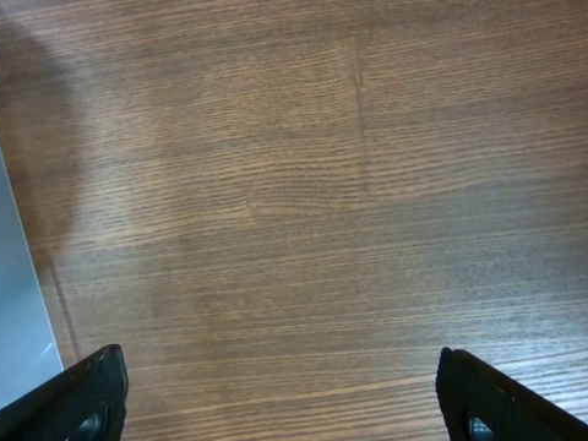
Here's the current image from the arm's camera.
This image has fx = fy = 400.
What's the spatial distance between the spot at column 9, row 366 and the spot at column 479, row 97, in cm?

35.1 cm

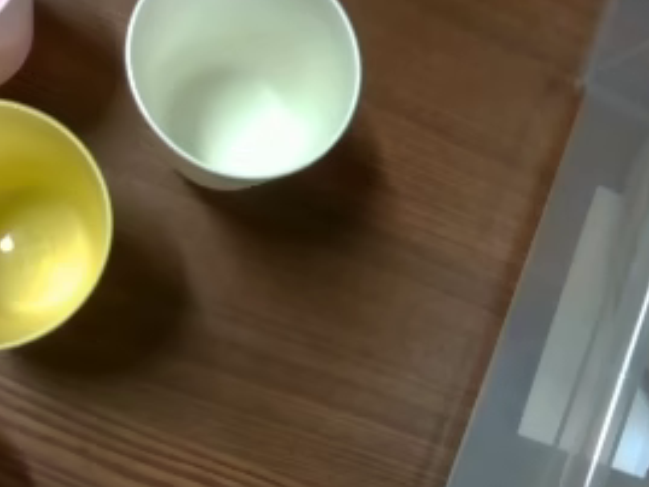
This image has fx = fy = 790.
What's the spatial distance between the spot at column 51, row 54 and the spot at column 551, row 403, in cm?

26.5 cm

